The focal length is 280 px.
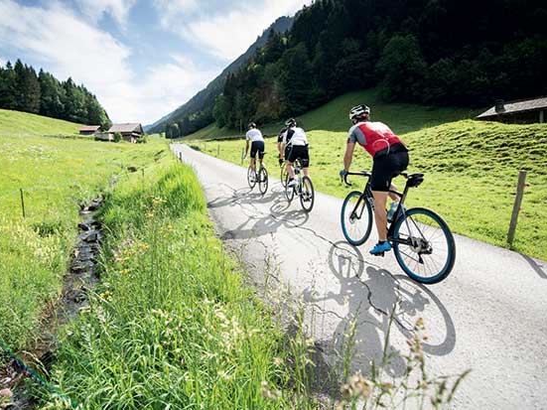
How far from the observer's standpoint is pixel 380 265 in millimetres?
4593

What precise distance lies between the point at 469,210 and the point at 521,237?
95.2 inches

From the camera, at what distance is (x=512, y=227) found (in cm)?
540

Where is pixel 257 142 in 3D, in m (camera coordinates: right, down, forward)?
(-0.61, -2.41, 10.61)

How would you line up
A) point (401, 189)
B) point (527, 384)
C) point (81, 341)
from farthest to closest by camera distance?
point (401, 189) > point (81, 341) > point (527, 384)

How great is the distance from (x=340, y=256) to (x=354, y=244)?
65 centimetres

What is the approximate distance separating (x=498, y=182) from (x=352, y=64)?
66559mm

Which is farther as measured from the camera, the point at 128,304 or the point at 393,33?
the point at 393,33

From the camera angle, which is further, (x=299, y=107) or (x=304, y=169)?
(x=299, y=107)

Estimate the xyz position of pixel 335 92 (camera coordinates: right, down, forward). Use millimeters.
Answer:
(15999, -29211, 72116)

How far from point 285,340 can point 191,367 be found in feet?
3.28

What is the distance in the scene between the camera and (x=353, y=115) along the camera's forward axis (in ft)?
16.4

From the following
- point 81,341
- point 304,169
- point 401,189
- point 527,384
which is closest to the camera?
point 527,384

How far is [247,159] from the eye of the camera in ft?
80.2

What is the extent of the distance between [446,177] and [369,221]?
1172 cm

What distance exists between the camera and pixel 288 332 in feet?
9.98

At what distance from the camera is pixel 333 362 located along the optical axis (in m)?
2.65

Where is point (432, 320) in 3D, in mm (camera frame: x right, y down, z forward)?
(1852, 1343, 3248)

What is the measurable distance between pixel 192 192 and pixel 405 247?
5892 millimetres

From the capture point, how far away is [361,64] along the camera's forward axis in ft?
221

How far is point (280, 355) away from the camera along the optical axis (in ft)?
8.56

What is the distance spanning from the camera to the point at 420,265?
173 inches

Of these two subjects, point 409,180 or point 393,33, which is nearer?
point 409,180
